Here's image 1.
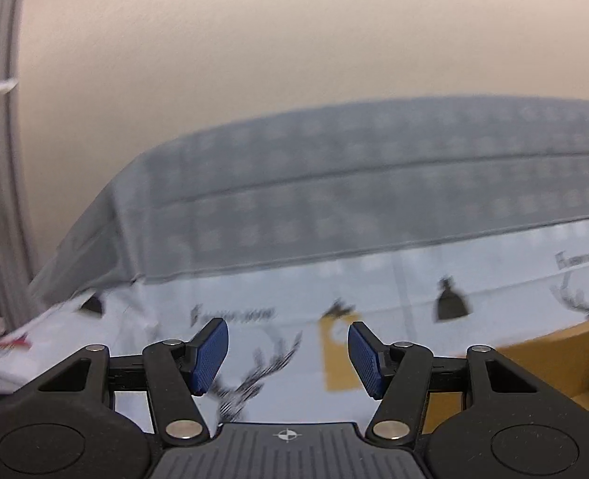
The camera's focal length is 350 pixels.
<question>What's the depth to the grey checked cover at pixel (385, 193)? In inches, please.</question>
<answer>21 inches</answer>
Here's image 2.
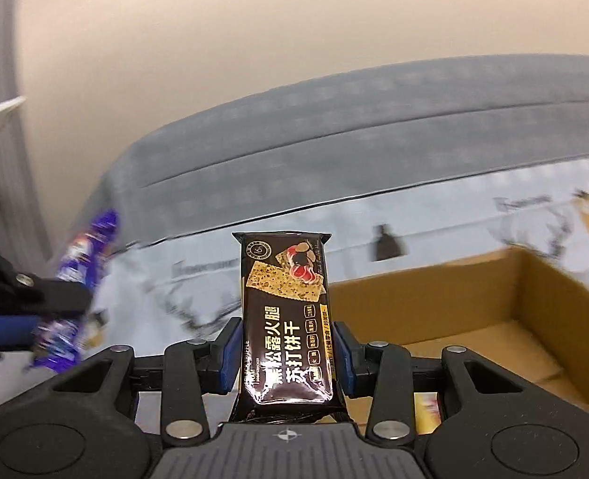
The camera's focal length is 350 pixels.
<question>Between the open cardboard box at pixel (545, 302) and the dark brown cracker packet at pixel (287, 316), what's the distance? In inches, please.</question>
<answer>14 inches</answer>
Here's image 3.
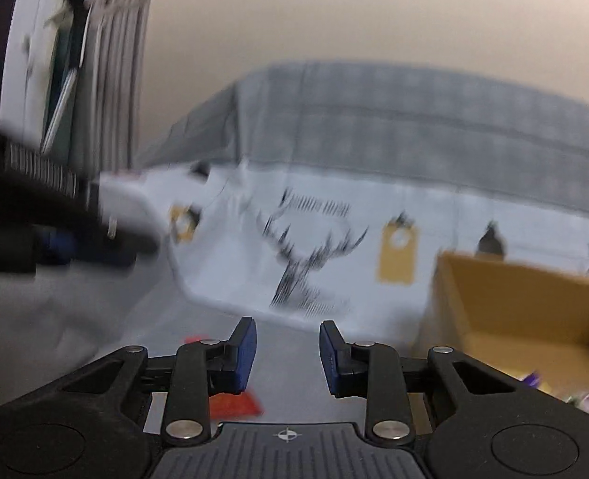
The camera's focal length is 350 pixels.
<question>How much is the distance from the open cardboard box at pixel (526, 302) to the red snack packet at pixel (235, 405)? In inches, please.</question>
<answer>15 inches</answer>
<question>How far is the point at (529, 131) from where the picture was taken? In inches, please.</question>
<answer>22 inches</answer>
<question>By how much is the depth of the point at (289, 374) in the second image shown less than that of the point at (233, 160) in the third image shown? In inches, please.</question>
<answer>22 inches</answer>
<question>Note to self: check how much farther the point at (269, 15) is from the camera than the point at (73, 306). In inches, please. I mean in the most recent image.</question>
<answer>20 inches</answer>
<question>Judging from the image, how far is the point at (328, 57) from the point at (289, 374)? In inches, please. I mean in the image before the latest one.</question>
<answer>32 inches</answer>
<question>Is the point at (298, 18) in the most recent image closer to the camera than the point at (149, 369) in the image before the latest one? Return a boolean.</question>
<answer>False</answer>
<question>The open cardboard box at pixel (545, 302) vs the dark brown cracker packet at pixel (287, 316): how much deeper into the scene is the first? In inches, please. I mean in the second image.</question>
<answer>8 inches</answer>
